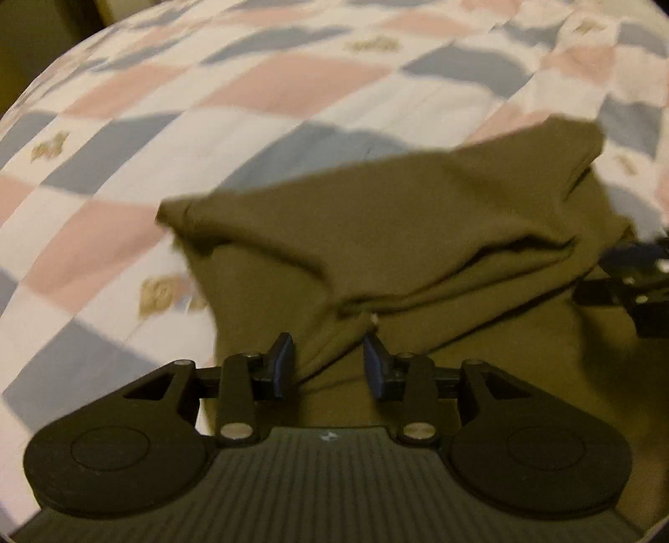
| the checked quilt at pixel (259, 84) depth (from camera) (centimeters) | 29.7 |
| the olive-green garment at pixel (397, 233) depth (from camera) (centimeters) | 18.5 |
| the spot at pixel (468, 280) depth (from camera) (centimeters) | 16.4 |
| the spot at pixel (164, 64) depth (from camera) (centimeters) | 36.3 |
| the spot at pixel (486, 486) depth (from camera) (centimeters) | 4.1 |
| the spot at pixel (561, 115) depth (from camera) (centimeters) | 26.6 |
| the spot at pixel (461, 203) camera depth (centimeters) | 19.2 |
